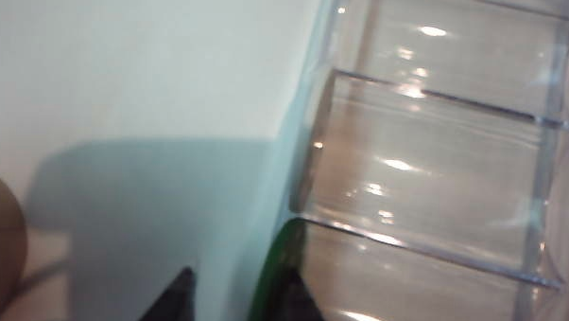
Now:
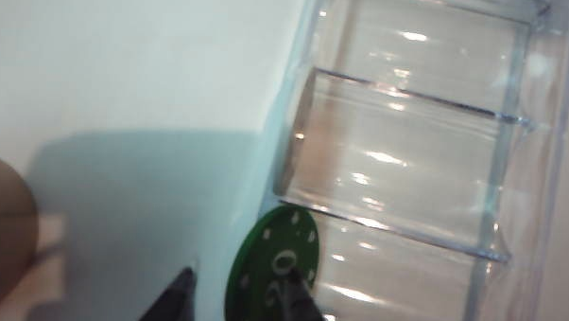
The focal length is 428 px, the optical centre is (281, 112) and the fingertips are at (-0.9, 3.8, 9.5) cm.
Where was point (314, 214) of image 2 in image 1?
[334, 232]
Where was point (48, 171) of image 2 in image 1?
[44, 185]
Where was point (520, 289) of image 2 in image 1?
out of view
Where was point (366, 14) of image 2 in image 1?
[389, 12]
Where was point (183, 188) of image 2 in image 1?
[191, 202]
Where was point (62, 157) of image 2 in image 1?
[61, 170]
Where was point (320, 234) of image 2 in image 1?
[341, 255]
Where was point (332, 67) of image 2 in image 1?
[352, 69]
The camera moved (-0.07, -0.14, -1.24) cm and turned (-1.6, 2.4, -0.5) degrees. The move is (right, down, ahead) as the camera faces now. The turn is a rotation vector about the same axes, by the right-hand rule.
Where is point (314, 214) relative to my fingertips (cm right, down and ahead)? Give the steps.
Match in image 1: (334, 232)
Lens distortion: small
Without the rotation = (334, 232) rotated by (1.6, -2.4, 0.5) degrees = (315, 219)
Shift in y = 219 − 214 = 5 px, too small to triangulate
Depth by eye ≈ 13.9 cm
Right of the camera = (x − centre x) × depth ÷ focal length = (314 − 281) × 13.9 ÷ 428 = 1.1 cm
Down from the camera = (y − centre y) × depth ÷ focal length = (214 − 112) × 13.9 ÷ 428 = 3.3 cm
Offset = (right, down, depth) − fingertips = (1.1, 3.3, 13.9) − (-0.9, 3.8, 9.5) = (2.0, -0.5, 4.4) cm
Is that point where the fingertips would close? no
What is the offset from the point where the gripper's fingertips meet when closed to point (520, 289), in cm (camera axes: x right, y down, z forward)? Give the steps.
Match in image 1: out of view, so can't triangulate
Depth by eye ≈ 13.4 cm
Right of the camera = (x − centre x) × depth ÷ focal length = (520 − 281) × 13.4 ÷ 428 = 7.5 cm
Down from the camera = (y − centre y) × depth ÷ focal length = (289 − 112) × 13.4 ÷ 428 = 5.5 cm
Offset = (right, down, depth) − fingertips = (7.5, 5.5, 13.4) − (-0.9, 3.8, 9.5) = (8.4, 1.7, 3.9) cm
Is that point where the fingertips would close? no
